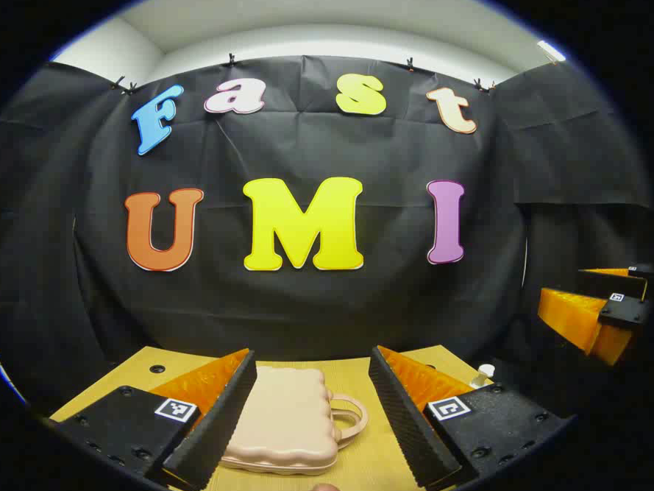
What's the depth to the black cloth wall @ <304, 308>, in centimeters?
63.0 cm, roughly.
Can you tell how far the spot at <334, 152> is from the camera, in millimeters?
Its depth is about 642 mm.
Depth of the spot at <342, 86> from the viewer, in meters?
Looks like 0.630 m.
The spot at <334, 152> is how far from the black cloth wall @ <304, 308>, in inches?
approx 20.5 in
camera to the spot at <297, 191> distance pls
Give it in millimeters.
Somewhere near 629 mm.
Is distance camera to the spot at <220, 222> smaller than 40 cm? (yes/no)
no
